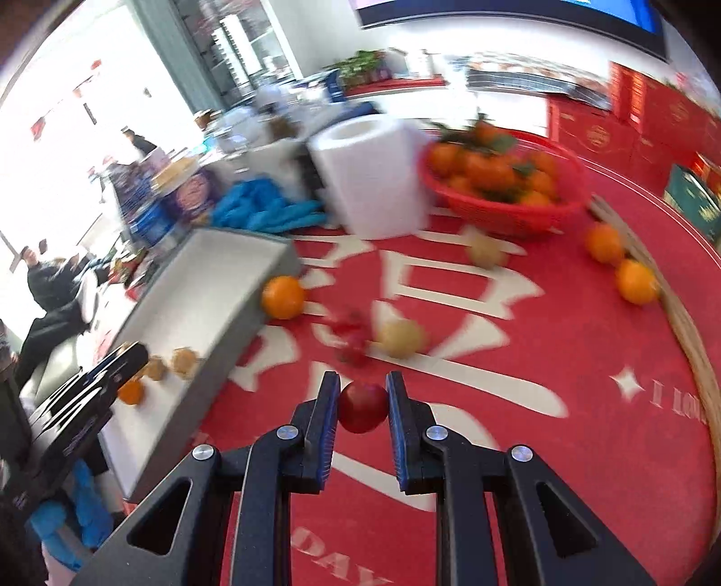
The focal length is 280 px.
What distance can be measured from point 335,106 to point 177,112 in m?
2.531

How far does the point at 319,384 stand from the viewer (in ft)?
0.618

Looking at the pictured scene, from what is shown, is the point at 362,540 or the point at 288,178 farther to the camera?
the point at 288,178

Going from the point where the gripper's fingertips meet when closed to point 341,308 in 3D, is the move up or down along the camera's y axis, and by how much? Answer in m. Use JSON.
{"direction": "up", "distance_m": 0.036}

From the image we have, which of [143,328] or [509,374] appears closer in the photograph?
[509,374]

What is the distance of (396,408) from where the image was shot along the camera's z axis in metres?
0.089

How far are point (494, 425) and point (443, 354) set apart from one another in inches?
2.26

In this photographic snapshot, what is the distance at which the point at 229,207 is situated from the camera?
304mm

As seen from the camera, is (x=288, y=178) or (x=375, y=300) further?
(x=288, y=178)

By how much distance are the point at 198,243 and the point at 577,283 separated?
17.38 inches

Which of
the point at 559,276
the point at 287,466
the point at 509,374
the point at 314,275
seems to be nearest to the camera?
the point at 287,466

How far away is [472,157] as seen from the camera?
0.614 feet

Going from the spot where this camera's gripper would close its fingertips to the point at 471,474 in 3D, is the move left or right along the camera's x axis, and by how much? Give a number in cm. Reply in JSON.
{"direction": "right", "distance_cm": 2.6}

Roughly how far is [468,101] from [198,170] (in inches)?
55.08

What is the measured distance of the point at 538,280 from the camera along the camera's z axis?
0.600 feet

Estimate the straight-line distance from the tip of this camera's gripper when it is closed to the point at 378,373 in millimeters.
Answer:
53

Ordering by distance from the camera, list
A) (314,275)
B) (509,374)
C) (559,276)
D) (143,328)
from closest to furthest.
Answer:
(509,374) → (559,276) → (314,275) → (143,328)

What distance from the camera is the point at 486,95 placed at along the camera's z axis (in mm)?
983

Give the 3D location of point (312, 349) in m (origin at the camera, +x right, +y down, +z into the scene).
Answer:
(-0.039, 0.032, 0.207)

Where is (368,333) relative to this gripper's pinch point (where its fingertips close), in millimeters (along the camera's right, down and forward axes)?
(3, -18, 72)

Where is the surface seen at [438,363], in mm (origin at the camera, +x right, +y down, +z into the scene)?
(48, 36, 173)

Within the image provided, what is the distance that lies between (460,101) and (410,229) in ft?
4.561

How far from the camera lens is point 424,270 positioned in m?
0.220

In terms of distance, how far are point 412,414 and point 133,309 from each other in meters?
0.377

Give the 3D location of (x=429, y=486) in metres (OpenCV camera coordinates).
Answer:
(0.018, 0.048, 0.063)

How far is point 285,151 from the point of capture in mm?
248

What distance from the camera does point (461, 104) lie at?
1099 mm
